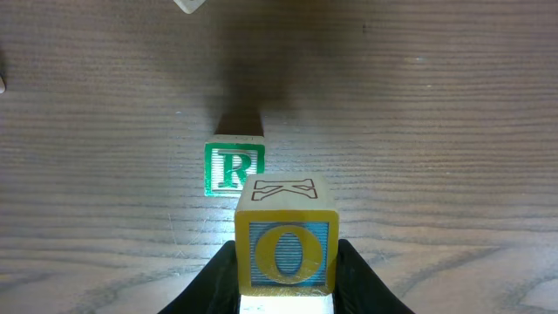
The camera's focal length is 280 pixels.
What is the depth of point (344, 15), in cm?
15.9
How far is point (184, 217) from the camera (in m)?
0.175
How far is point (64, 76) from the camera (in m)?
0.153
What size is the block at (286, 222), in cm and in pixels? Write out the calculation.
True span ≈ 4.0 cm
Edge pixels: (286, 174), (286, 295)
Span in the image = 295 - 174 = 121 px
